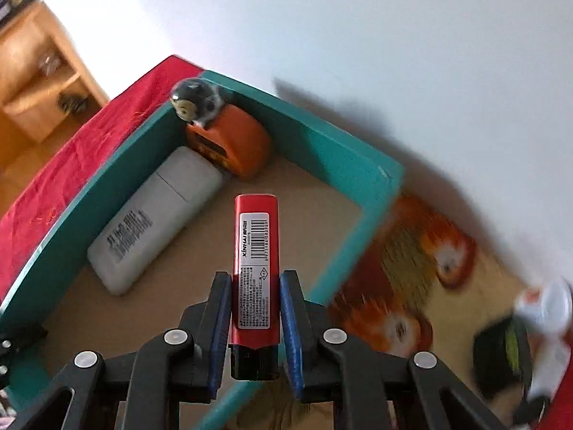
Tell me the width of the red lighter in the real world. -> For the red lighter, the width is 1.7cm.
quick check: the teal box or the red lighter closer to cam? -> The teal box and the red lighter differ in depth, and the closer of them is the red lighter.
